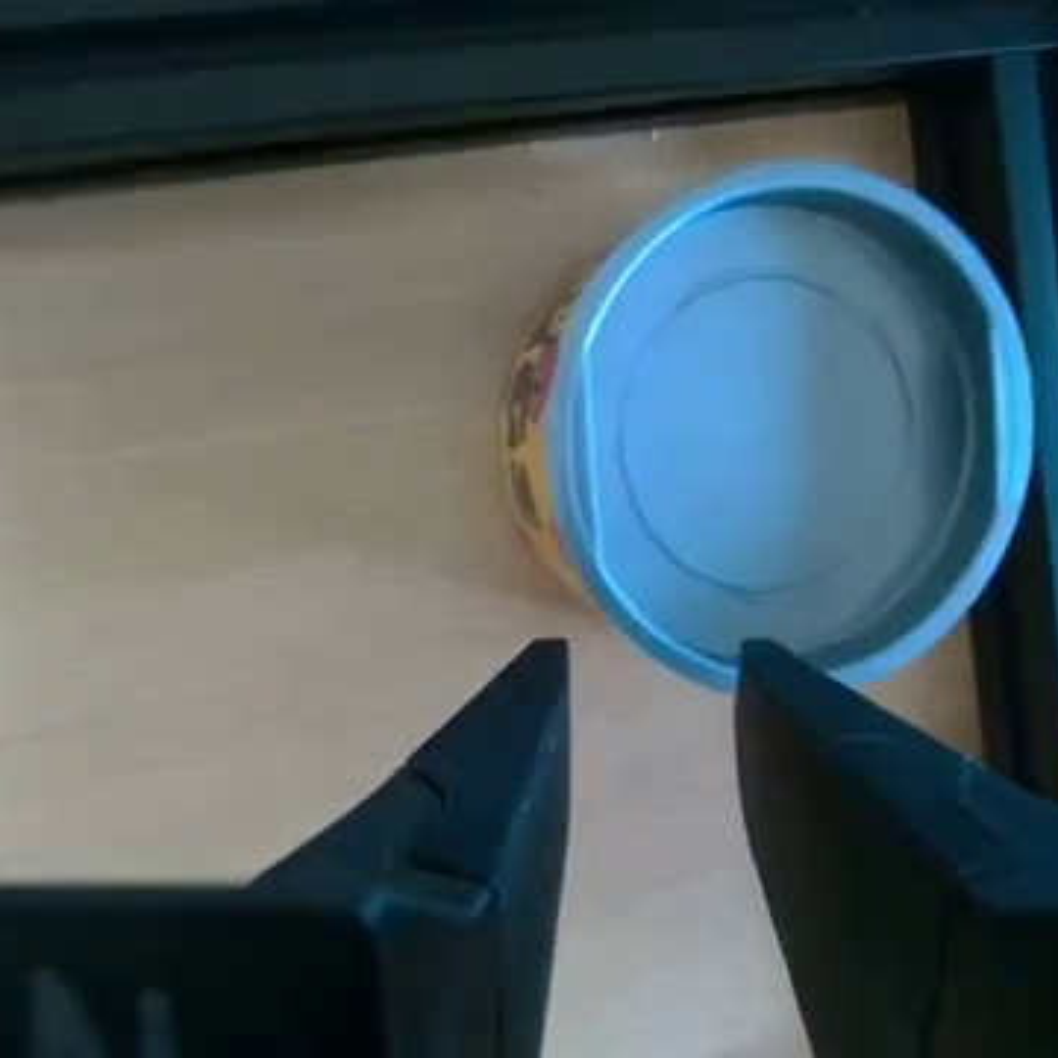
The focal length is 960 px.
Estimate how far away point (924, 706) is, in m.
0.16
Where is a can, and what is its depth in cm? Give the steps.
Position in the image: (771, 401)
Edge pixels: (579, 598), (991, 275)
Size in the image = √((991 - 579)² + (598 - 275)²) = 524 px
True size ≈ 6.7 cm
Depth = focal length × true size / size in the image = 960 × 6.7 / 524 = 12.3 cm
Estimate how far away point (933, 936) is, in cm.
6.1
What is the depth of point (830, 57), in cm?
12.9
